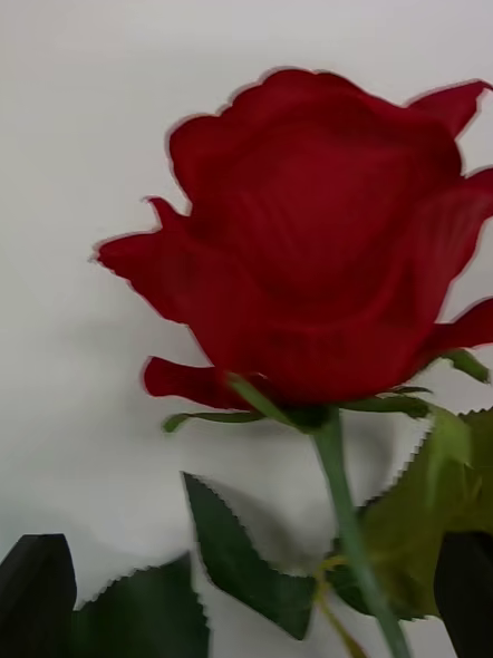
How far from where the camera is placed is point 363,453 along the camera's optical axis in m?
0.133

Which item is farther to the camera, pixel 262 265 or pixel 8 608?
pixel 262 265

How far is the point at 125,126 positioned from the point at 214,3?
0.152ft

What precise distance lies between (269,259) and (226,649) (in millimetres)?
122

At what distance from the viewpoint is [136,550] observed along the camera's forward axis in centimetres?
14.1

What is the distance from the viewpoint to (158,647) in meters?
0.131

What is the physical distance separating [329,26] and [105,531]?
0.173 m

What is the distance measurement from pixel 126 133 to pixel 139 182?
1.6cm

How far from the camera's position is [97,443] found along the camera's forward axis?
14.1 cm

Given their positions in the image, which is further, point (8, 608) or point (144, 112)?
point (144, 112)

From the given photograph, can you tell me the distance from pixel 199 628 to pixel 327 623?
1.57 inches

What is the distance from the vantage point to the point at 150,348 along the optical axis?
0.454 ft

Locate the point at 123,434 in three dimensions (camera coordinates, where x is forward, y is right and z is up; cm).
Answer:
(14.0, -3.9, -3.4)

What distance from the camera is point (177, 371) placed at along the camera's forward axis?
0.130 m

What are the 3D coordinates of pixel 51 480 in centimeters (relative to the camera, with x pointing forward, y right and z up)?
(14.3, -6.4, -5.0)

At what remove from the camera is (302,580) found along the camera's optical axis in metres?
0.134

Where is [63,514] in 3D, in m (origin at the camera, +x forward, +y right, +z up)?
(0.143, -0.060, -0.061)

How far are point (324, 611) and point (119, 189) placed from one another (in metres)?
0.146

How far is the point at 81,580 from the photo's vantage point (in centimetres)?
14.3

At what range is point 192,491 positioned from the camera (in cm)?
13.8

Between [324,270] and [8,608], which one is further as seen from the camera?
[324,270]
